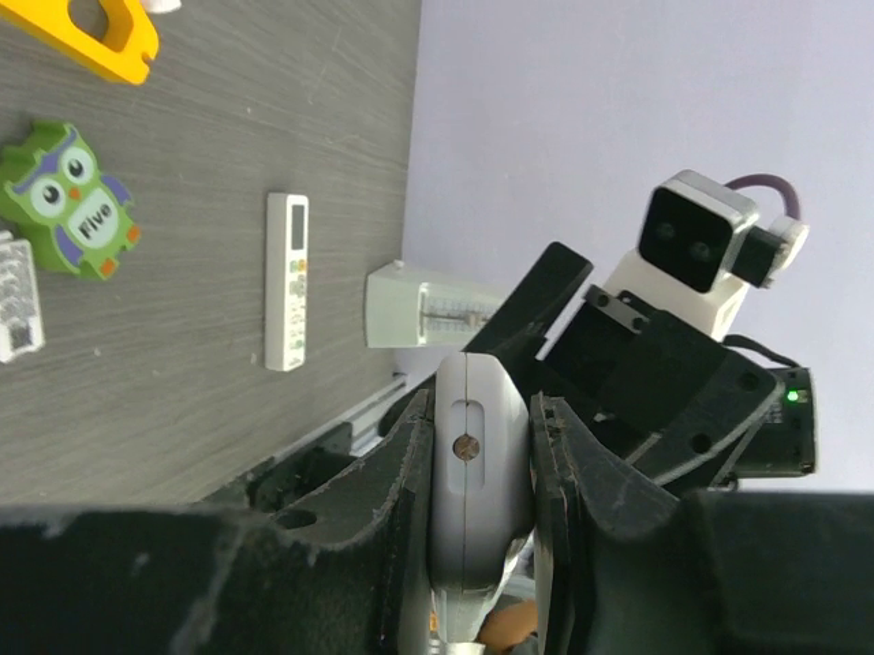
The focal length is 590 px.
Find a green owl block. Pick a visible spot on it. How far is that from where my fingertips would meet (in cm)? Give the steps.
Where the fingertips would meet: pixel (492, 402), depth: about 14.9 cm
Green owl block: pixel (48, 191), depth: about 27.0 cm
Ahead = object depth - fingertip depth = 27.0 - 14.9 = 12.1 cm
Right of the fingertips: about -20.8 cm
Down from the fingertips: about -8.2 cm
Total distance = sqrt(ahead^2 + right^2 + down^2) = sqrt(12.1^2 + (-20.8)^2 + (-8.2)^2) = 25.4 cm
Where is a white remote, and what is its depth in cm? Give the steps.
Position in the image: (286, 249)
Edges: (283, 370), (287, 194)
Size in pixels = sqrt((287 - 283)^2 + (370 - 194)^2) = 176 px
Actual size: about 14.8 cm
Depth = focal length * actual size / size in pixels = 590 * 14.8 / 176 = 49.6 cm
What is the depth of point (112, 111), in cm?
32.0
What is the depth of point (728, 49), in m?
0.762
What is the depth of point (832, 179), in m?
0.764
